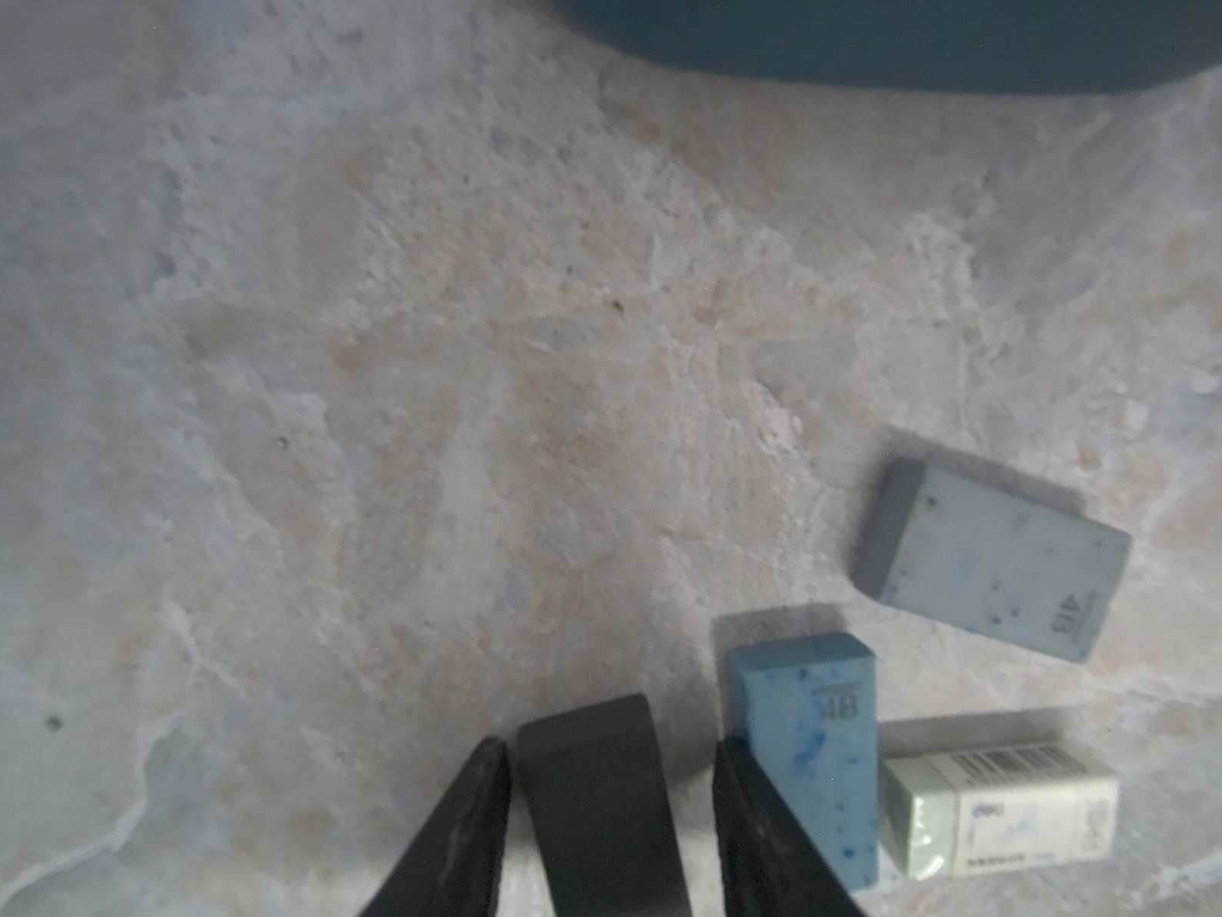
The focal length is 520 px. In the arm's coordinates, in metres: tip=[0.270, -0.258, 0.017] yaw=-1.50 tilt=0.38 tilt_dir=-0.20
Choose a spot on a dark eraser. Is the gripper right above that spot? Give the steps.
Dark eraser: pixel (599, 824)
Spot straight below the gripper: (615, 756)
Offset right in the picture ~ -0.004 m
Offset up in the picture ~ -0.008 m
Picture right, in the arm's axes = (cos(yaw), sin(yaw)) = (cos(-1.50), sin(-1.50)) = (0.071, -0.997)
Picture up, in the arm's axes = (-sin(yaw), cos(yaw)) = (0.997, 0.071)
Move = offset right * picture right + offset up * picture up = -0.004 * (0.071, -0.997) + (-0.008) * (0.997, 0.071) = (-0.008, 0.003) m
New position = tip + move = (0.270, -0.258) + (-0.008, 0.003) = (0.262, -0.255) m
Length of the move = sqrt((-0.008)**2 + 0.003**2) = 0.009 m
Lined up (within 0.02 m)? 0.009 < 0.02, so yes
